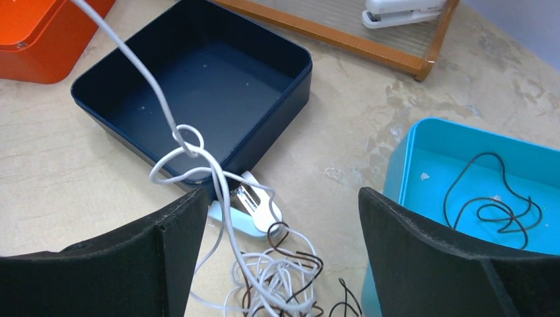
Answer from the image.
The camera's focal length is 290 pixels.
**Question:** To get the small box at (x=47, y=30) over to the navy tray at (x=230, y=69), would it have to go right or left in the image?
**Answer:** right

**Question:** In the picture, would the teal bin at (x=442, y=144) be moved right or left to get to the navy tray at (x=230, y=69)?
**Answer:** left

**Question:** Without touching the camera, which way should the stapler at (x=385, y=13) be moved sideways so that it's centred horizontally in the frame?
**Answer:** left

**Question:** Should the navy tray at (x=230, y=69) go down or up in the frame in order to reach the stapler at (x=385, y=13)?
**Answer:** up

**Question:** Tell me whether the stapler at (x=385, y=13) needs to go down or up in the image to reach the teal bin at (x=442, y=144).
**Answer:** down

